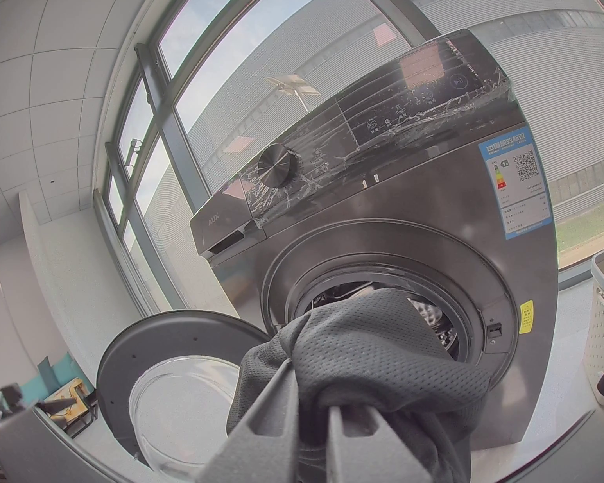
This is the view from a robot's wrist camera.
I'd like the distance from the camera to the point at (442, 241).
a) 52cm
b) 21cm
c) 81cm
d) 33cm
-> b
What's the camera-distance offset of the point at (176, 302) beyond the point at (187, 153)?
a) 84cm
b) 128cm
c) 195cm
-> a
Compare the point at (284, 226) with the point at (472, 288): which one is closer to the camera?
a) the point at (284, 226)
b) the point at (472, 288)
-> b
